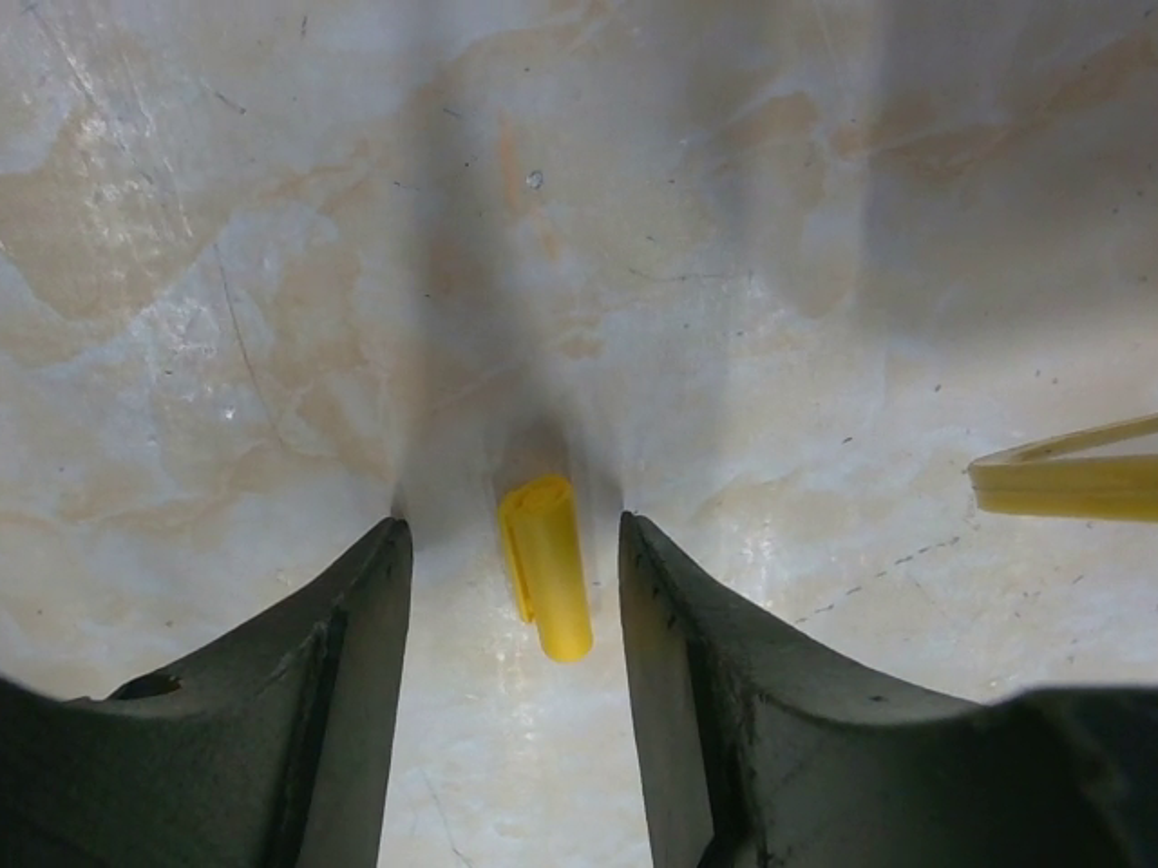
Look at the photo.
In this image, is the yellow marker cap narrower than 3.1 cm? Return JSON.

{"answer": true}

